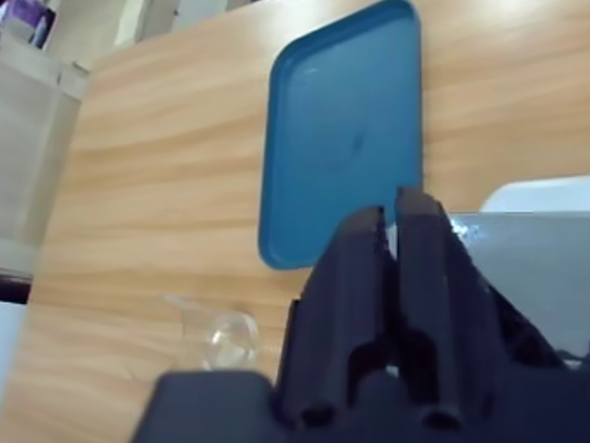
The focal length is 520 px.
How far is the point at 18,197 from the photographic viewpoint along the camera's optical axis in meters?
1.043

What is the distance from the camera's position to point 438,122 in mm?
405

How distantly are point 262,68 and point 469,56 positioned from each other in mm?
240

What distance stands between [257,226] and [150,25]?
93.8cm

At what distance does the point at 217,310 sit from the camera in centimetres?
50.6

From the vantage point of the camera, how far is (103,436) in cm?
56.6

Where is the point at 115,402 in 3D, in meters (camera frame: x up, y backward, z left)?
(-0.190, -0.569, 0.186)

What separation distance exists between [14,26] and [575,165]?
1793 mm

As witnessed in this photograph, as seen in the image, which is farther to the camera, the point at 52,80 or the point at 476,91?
the point at 52,80

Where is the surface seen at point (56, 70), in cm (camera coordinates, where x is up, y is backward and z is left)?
(28.8, -109.5, 45.2)

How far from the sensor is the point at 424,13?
0.449 metres

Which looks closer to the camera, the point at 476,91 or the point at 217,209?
the point at 476,91

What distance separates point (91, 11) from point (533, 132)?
137.7 centimetres

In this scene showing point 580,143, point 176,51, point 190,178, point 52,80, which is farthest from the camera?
point 52,80

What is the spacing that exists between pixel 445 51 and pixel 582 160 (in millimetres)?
157

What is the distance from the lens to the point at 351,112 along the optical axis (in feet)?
1.529

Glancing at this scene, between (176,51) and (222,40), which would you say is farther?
(176,51)

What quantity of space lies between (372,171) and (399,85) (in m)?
0.078

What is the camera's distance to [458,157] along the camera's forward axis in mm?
383

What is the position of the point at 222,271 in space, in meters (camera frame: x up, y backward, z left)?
(-0.049, -0.518, 0.069)

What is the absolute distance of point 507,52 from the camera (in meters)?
0.382

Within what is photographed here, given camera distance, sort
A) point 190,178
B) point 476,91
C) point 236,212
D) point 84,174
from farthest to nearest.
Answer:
point 84,174 → point 190,178 → point 236,212 → point 476,91

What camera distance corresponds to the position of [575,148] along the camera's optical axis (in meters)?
0.326
